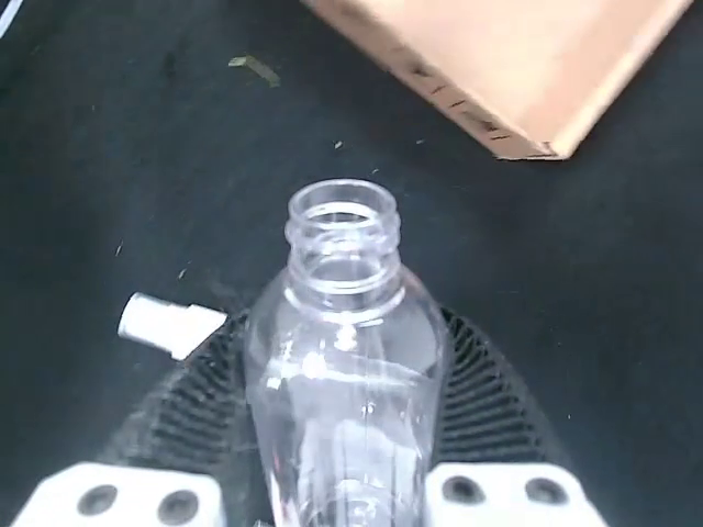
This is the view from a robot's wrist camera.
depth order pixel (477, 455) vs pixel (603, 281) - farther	pixel (603, 281)
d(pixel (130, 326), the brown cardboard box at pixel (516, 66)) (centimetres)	21.5
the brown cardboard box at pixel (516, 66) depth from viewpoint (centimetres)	22.8
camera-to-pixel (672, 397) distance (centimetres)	25.9
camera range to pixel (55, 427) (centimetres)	24.1
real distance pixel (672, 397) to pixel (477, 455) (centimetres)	23.2
